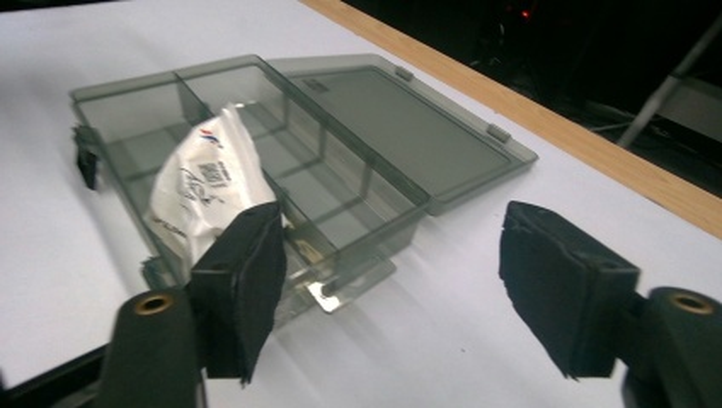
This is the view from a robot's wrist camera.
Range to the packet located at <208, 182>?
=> The depth is 19.2 cm.
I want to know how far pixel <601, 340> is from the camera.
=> Approximately 6.8 cm.
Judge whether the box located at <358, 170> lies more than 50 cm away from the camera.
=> nope
